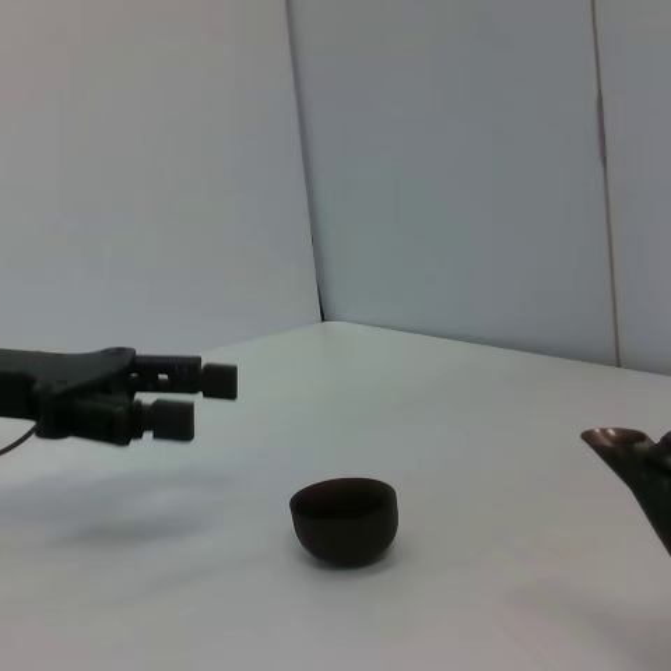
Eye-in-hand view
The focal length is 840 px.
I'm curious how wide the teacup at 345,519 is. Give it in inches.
2 in
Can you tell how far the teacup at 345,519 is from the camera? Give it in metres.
0.38 m
